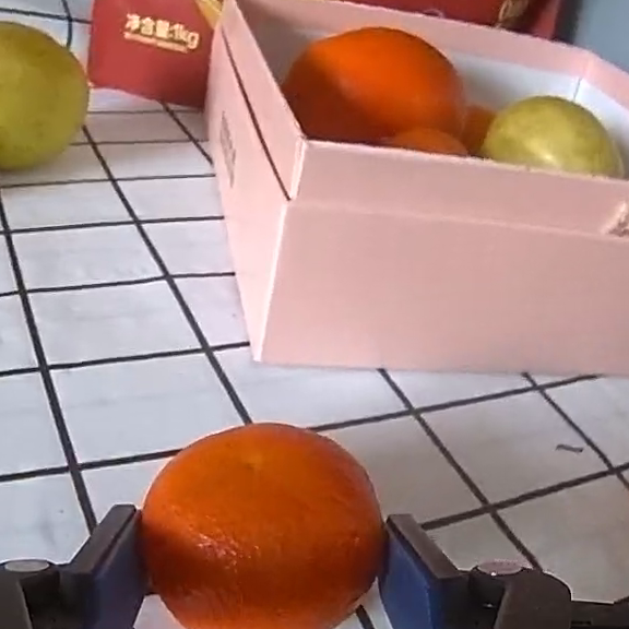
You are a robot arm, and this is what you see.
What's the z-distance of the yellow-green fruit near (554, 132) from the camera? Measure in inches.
12
